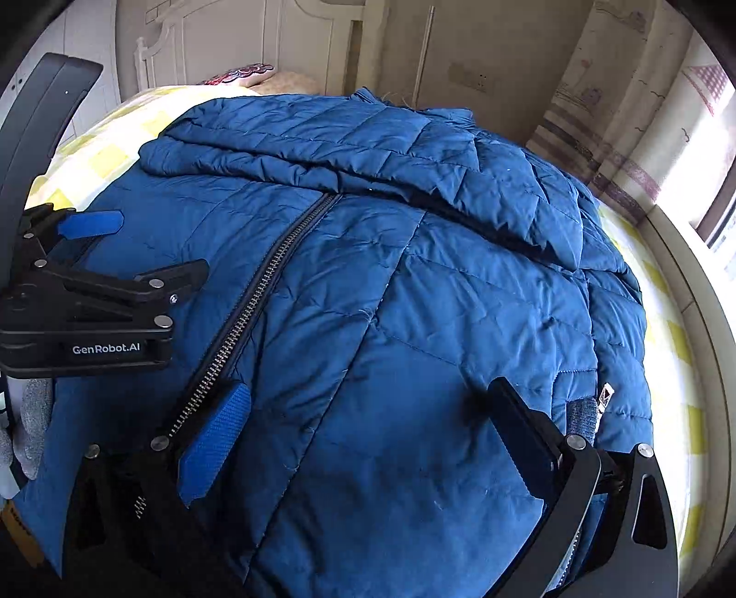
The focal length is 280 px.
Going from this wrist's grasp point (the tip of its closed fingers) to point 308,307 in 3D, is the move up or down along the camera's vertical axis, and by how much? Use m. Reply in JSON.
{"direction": "up", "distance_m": 0.035}

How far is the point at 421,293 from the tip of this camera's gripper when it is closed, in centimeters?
4.8

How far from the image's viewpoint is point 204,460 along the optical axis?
0.064 meters

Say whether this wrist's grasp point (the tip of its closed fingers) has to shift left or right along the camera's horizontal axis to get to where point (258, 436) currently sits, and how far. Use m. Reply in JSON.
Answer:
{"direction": "left", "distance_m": 0.042}

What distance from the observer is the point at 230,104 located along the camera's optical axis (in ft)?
0.670

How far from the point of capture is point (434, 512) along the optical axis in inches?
3.16

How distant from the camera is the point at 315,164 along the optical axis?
0.594 feet

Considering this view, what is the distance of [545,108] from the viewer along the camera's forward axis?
2.341 feet

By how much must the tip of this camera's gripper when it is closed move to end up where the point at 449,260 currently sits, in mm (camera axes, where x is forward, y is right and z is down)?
(20, 42, -60)

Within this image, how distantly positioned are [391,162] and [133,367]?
0.178 meters

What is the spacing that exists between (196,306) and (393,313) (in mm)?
97

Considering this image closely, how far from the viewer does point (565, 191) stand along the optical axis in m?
0.169

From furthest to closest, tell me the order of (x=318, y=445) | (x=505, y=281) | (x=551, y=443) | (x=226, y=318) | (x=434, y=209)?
(x=434, y=209)
(x=505, y=281)
(x=226, y=318)
(x=318, y=445)
(x=551, y=443)

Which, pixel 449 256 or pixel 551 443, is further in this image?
pixel 449 256

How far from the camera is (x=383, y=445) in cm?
9.4

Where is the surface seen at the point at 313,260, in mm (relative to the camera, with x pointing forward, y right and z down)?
(142, -29, -22)

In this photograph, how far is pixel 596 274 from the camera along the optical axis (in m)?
0.170

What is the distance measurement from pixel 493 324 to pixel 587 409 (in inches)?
2.93

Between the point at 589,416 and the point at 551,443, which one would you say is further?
the point at 589,416

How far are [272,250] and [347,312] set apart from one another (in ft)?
0.188

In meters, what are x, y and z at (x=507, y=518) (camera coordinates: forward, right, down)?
(0.078, 0.055, 0.086)

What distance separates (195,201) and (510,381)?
229 millimetres

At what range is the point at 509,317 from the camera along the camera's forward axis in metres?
0.132

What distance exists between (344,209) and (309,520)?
16.6cm

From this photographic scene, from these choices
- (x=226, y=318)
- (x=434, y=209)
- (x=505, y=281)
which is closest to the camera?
(x=226, y=318)

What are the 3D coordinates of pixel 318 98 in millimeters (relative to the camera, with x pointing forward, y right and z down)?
(261, -60, -236)
